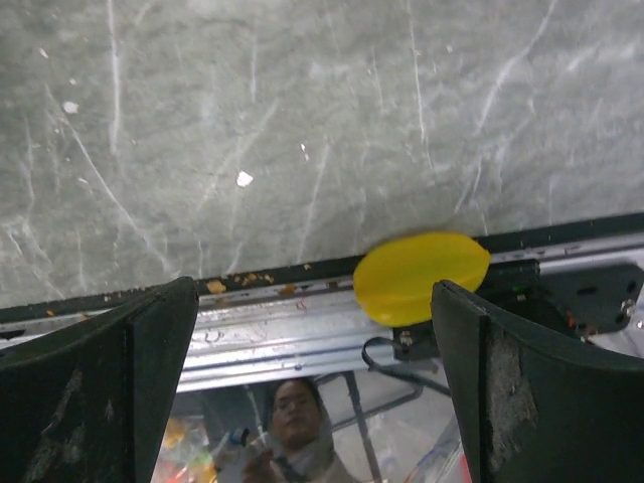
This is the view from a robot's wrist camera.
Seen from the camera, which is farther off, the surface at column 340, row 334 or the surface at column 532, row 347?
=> the surface at column 340, row 334
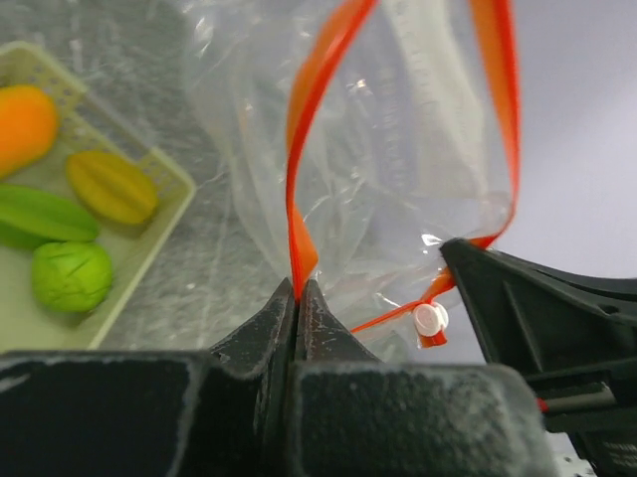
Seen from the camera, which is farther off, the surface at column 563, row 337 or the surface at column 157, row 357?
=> the surface at column 563, row 337
